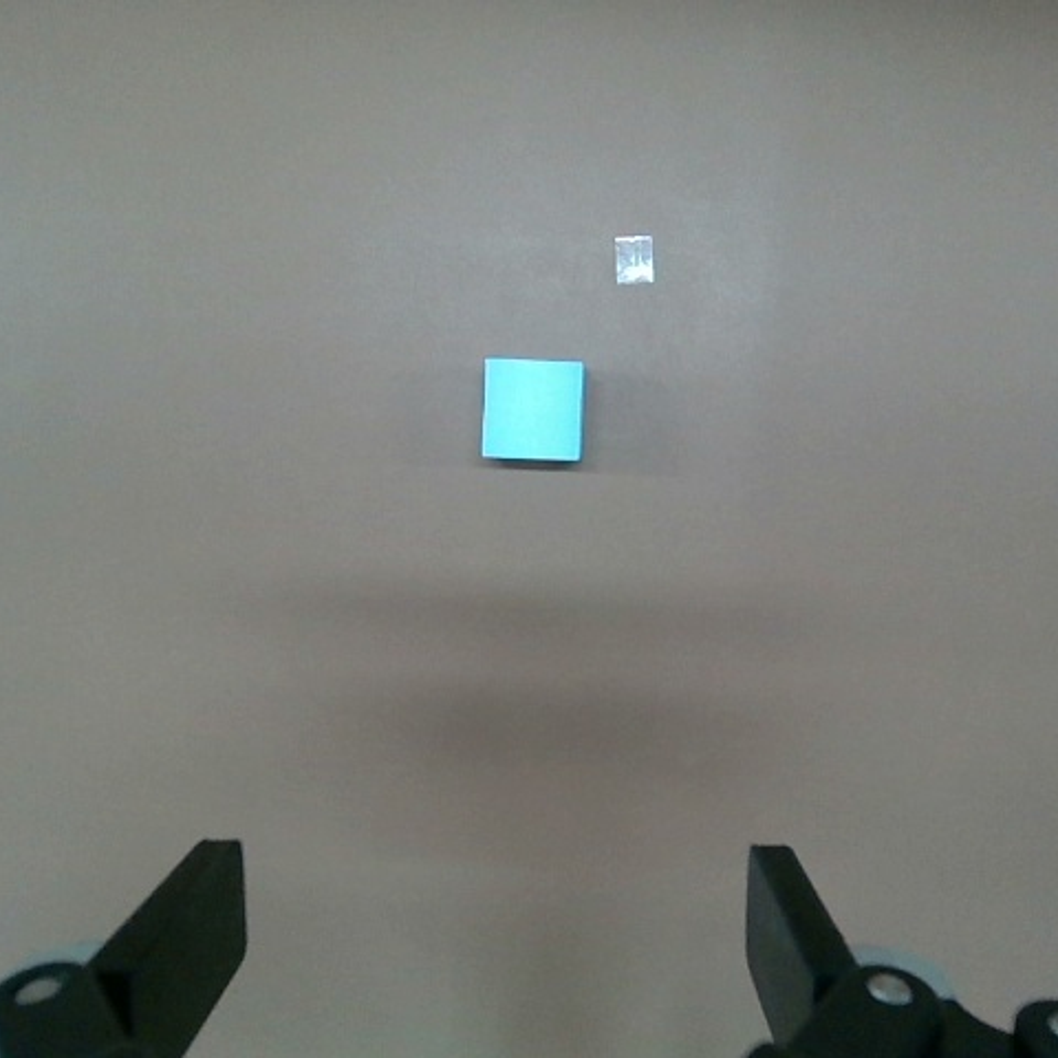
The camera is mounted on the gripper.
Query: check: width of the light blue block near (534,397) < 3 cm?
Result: no
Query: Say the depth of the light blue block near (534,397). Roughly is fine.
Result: It's about 53 cm away.
